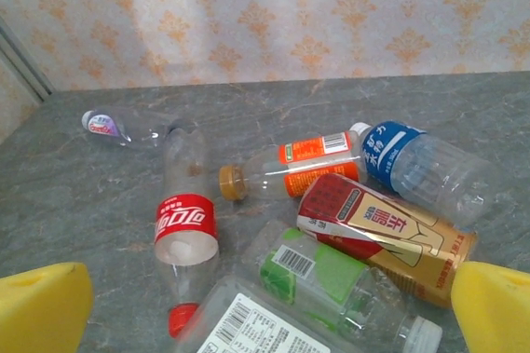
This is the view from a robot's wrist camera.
Q: An arrow drawn on the photo from the blue-label bottle at pixel 415,164 to the orange-label bottle at pixel 294,169 points which way horizontally, left or right?
A. right B. left
A: B
Q: In a left-right mirrored copy of the photo, which side of the blue-label bottle at pixel 415,164 is the green-label bottle at pixel 327,280 on, left or right?
A. right B. left
A: A
Q: Nudge the red-and-tan bottle at pixel 383,234 a little leftward in the picture: are the white-label bottle at pixel 257,332 and the red-and-tan bottle at pixel 383,234 then closer together or further apart?
A. closer together B. further apart
A: A
Q: When the wrist drifts left in the image from above the red-and-tan bottle at pixel 383,234, is it going toward or away from the red-label bottle at pixel 185,224?
A. away from B. toward
A: B
